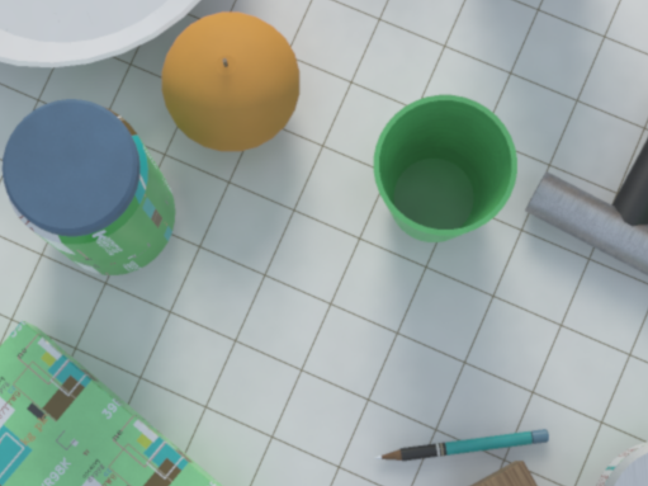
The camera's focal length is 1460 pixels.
Q: Can you tell how far the cup near (444, 166) is from the camera? Reply in plain English.
A: Depth: 874 millimetres.
Q: Give me the depth of the jar near (89, 187). Reply in plain English.
A: It's about 724 millimetres away.
Q: Which is the far one, the spot at (9, 147) or the spot at (632, 130)? Reply in plain English.
A: The spot at (632, 130) is deeper.
Q: distance from camera to the spot at (220, 99)? Reply in plain English.
A: Approximately 812 millimetres.
Q: How far away does the spot at (233, 86) sit from the point where this was shot? Reply in plain English.
A: 811 millimetres, roughly.
Q: Depth estimate for the spot at (269, 43), please. Reply in plain English.
A: About 823 millimetres.
